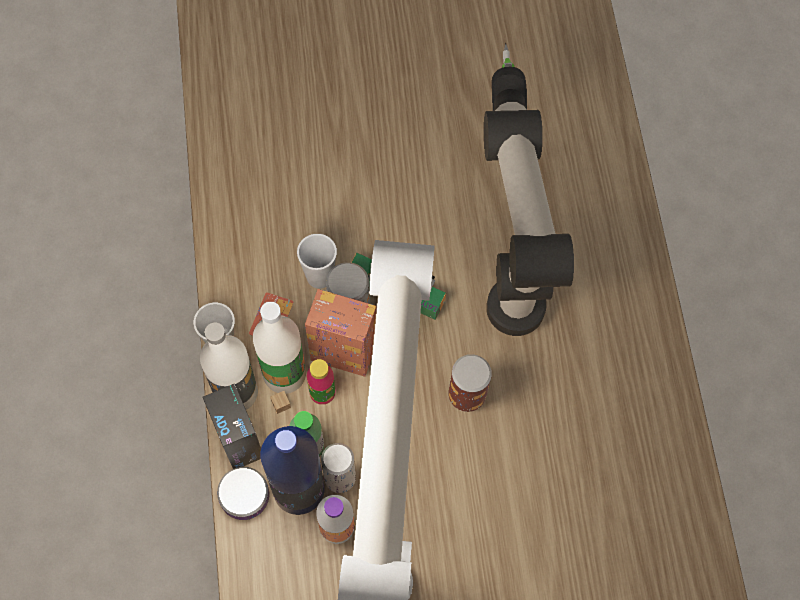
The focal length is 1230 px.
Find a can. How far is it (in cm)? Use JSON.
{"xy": [243, 493], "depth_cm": 204.6}
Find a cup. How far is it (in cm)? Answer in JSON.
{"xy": [317, 257], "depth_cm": 221.2}
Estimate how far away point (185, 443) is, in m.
2.919
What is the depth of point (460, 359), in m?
2.048
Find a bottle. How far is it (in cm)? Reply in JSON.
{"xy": [321, 382], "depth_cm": 204.6}
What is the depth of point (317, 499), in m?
2.037
